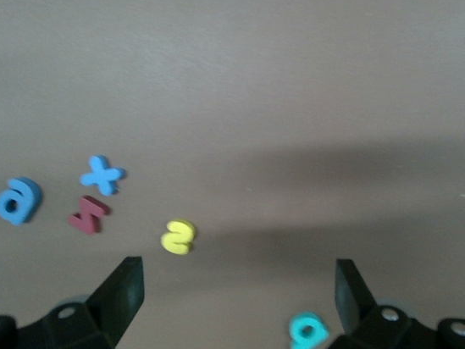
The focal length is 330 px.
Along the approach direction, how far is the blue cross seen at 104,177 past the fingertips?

Estimated 3.3 in.

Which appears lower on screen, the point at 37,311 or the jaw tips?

The point at 37,311 is lower in the 2D image.

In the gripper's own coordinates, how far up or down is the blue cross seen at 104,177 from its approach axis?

It's 1.1 in up in the gripper's frame.

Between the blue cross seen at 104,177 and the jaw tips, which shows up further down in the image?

The jaw tips are further down in the image.

